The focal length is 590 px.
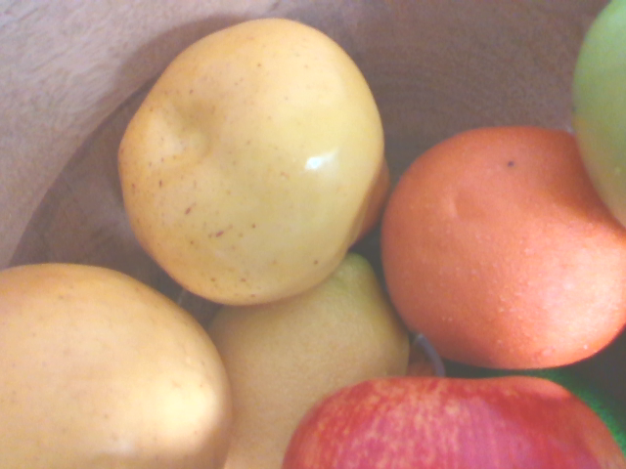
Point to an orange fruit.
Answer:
(503, 243)

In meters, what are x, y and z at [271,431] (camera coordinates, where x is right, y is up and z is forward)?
(-0.011, -0.051, 0.149)

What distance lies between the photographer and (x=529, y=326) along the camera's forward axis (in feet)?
0.42

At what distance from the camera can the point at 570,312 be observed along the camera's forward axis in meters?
0.13

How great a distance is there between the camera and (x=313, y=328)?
0.15 metres

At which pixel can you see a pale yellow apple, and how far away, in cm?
(256, 155), 13.0 cm

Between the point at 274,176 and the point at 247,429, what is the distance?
66 millimetres

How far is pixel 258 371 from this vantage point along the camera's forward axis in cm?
15.1

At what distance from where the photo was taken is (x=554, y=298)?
12.6 centimetres

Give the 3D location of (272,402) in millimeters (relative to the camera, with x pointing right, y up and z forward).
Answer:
(-10, -43, 149)

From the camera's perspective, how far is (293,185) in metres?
0.13

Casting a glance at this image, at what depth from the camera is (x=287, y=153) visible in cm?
13.1

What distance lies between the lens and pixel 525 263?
12.7 cm
